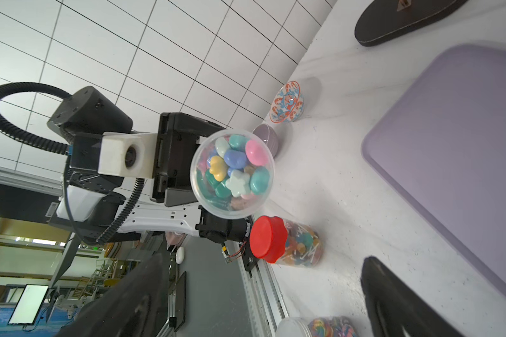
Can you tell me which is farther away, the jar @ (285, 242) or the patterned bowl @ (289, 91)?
patterned bowl
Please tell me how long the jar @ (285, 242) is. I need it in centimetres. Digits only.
14.0
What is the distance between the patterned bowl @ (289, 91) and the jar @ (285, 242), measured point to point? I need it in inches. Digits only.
16.1
